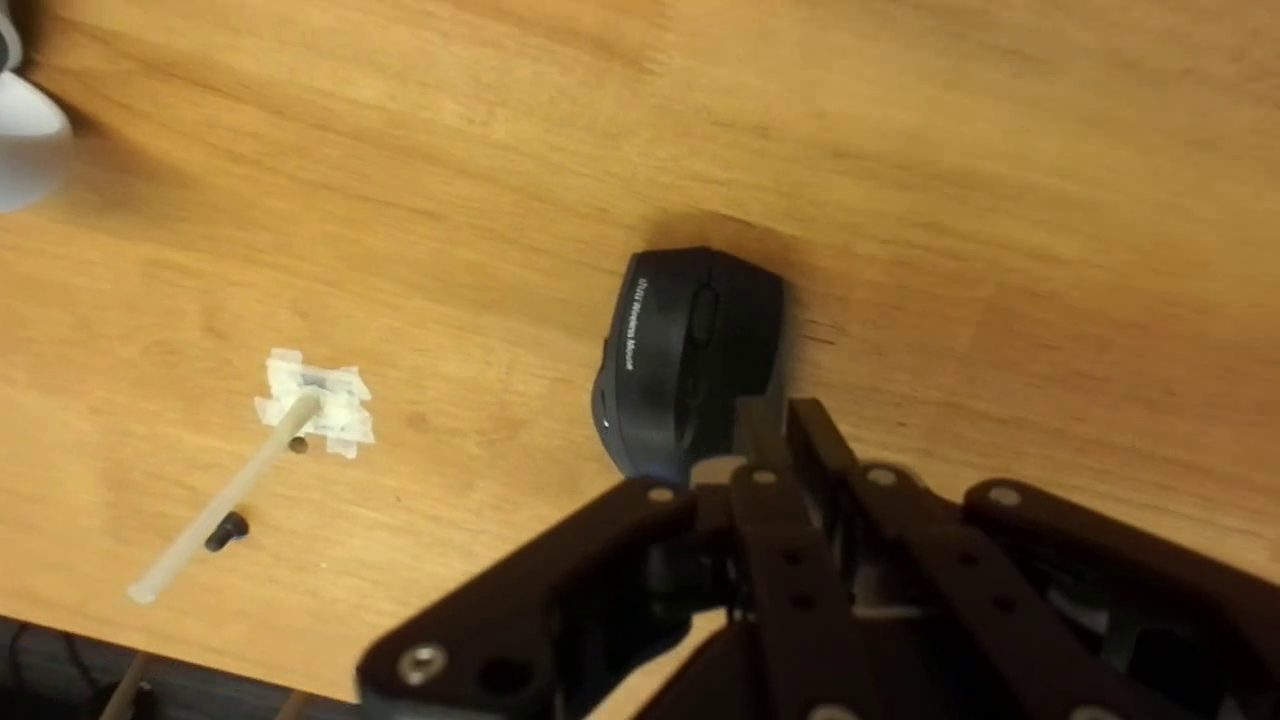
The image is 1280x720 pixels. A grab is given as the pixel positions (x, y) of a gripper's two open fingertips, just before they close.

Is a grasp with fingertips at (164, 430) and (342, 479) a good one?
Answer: No

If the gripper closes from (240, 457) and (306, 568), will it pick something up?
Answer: No

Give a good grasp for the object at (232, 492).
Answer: [[160, 511], [253, 527]]

